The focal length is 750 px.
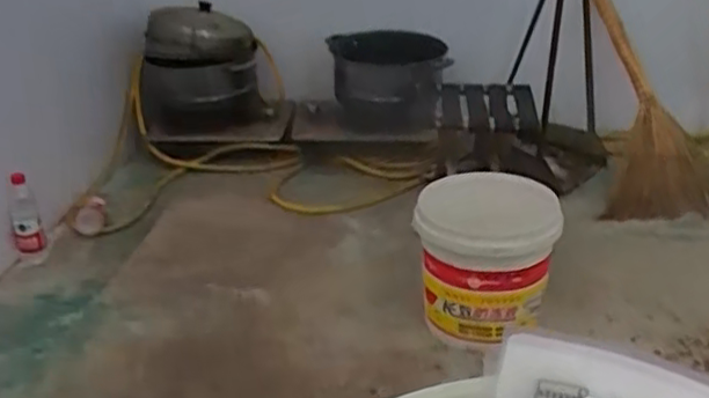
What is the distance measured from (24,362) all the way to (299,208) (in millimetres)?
732

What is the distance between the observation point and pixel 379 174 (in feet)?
6.784

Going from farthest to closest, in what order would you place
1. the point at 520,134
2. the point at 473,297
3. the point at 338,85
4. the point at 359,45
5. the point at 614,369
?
1. the point at 359,45
2. the point at 338,85
3. the point at 520,134
4. the point at 473,297
5. the point at 614,369

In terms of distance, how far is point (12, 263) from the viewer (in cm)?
175.8

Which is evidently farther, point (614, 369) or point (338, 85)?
point (338, 85)

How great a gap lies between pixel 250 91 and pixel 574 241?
2.899 feet

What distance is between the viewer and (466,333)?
138.3 centimetres

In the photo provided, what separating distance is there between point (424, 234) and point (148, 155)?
3.806 feet

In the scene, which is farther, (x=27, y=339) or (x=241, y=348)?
(x=27, y=339)

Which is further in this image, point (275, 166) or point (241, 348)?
point (275, 166)

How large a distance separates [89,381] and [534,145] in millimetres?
1135

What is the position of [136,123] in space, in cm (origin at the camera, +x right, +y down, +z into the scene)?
(-63.0, -21.9, 217.2)

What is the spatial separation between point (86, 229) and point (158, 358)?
0.694 meters

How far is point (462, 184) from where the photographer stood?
134.6 centimetres

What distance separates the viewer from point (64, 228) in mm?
1956

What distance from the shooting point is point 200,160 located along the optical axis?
209.3cm

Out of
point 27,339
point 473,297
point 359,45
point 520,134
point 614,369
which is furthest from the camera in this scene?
point 359,45

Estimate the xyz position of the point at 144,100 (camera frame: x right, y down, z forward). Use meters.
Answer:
(-0.602, -0.284, 2.155)

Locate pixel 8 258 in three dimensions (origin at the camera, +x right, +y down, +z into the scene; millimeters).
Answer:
(-808, 139, 1760)

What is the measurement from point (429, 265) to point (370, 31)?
97.1 cm

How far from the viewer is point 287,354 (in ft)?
4.612

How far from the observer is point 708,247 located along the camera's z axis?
1.582 m

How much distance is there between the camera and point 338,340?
1.437 meters
